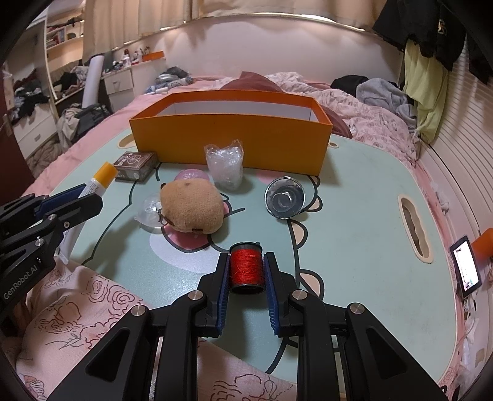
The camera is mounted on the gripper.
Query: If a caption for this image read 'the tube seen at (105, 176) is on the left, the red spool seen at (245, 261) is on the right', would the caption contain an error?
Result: no
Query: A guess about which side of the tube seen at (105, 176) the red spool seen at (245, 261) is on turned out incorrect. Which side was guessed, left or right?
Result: left
